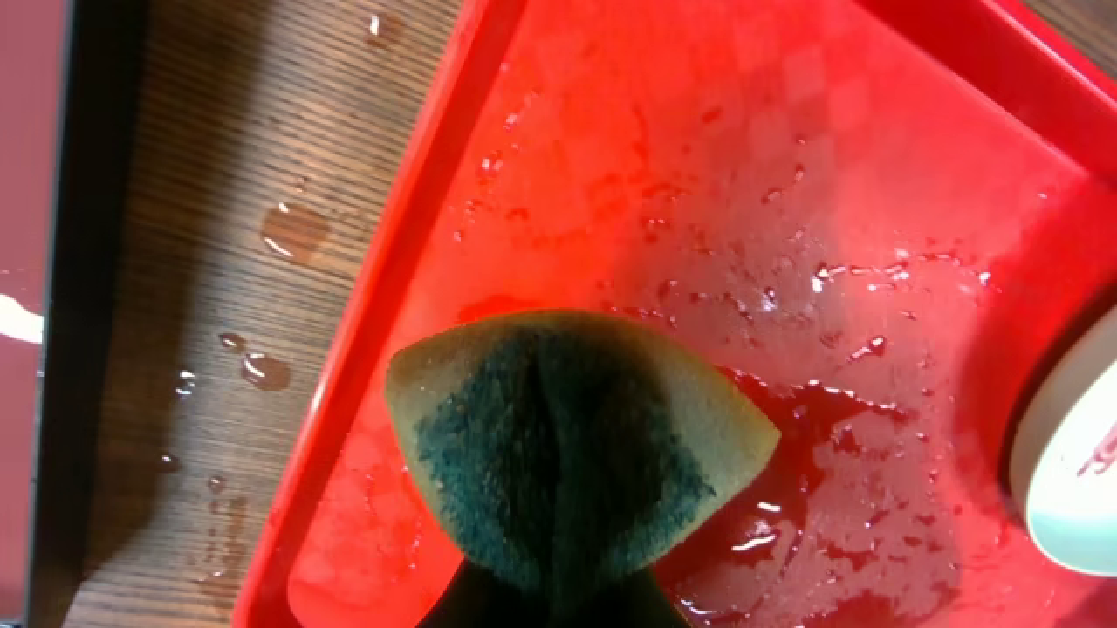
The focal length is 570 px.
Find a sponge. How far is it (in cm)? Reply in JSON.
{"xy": [583, 442], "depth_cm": 7.6}
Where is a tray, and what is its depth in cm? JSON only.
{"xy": [796, 177], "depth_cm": 16.8}
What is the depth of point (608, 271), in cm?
17.0
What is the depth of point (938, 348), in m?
0.20
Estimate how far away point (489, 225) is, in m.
0.16
